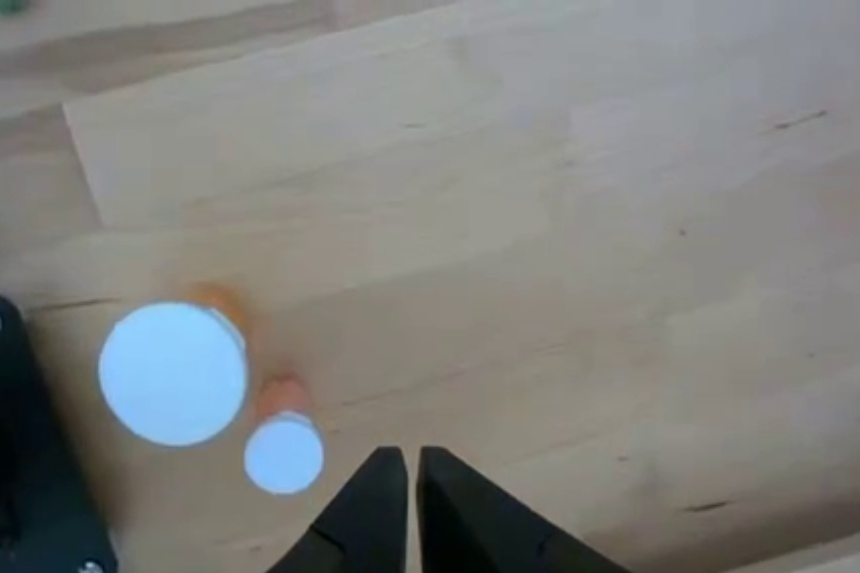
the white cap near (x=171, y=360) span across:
4.6 centimetres
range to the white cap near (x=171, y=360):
20.0 centimetres
